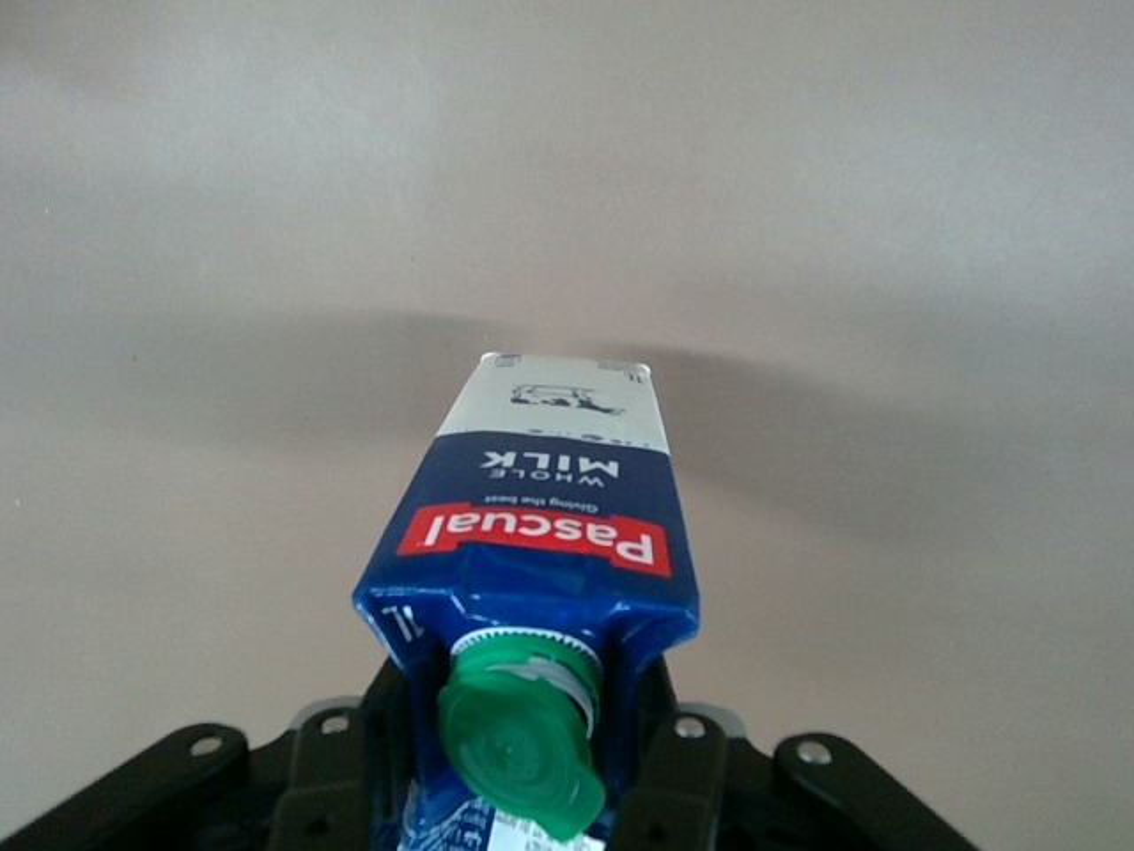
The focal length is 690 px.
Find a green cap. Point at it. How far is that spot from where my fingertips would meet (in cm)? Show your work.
Where the fingertips would meet: at (529, 692), depth ≈ 16.4 cm
Green cap: at (514, 731), depth ≈ 11.6 cm
Forward = object depth - fingertip depth = 11.6 - 16.4 = -4.8 cm
Right of the fingertips ≈ 0.1 cm
Down from the fingertips ≈ -1.2 cm
Distance = √(forward² + right² + down²) = √((-4.8)² + 0.1² + (-1.2)²) = 4.9 cm
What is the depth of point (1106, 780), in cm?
54.7
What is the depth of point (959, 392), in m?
0.451
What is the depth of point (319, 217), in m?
0.429
